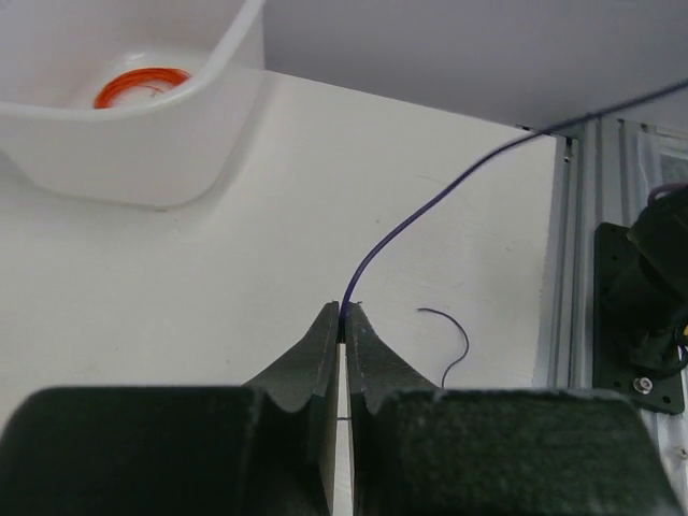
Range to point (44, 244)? About 456 millimetres.
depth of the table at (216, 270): About 434 millimetres.
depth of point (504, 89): About 599 millimetres.
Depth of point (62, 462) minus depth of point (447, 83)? About -590 millimetres.
